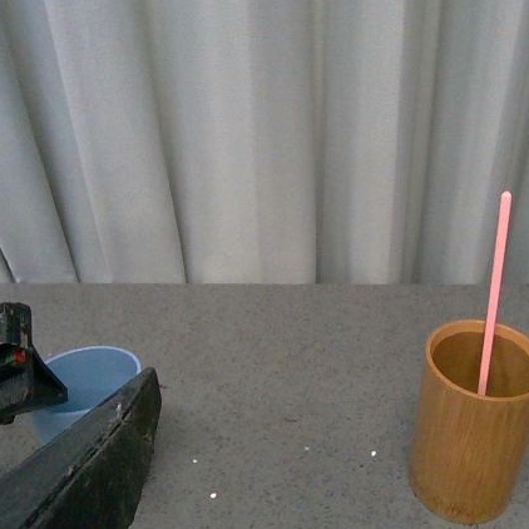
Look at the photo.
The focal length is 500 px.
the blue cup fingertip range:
334 millimetres
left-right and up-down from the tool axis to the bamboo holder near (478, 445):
right: 98 millimetres, down: 192 millimetres
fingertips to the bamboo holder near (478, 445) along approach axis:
147 millimetres
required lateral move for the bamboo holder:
right
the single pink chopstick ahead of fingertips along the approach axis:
226 millimetres
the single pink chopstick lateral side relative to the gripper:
right
